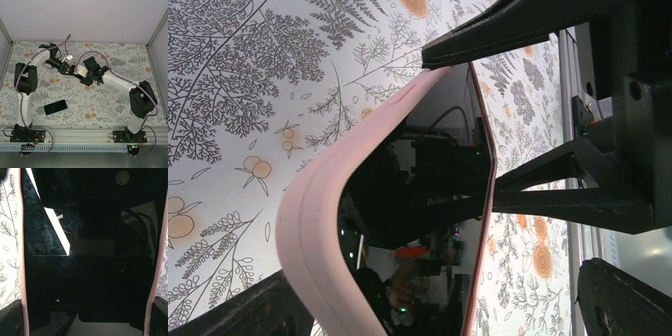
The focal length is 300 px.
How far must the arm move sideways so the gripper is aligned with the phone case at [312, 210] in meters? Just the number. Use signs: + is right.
-0.022
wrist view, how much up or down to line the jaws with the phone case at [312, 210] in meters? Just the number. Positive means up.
0.044
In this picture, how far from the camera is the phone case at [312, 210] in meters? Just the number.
0.049
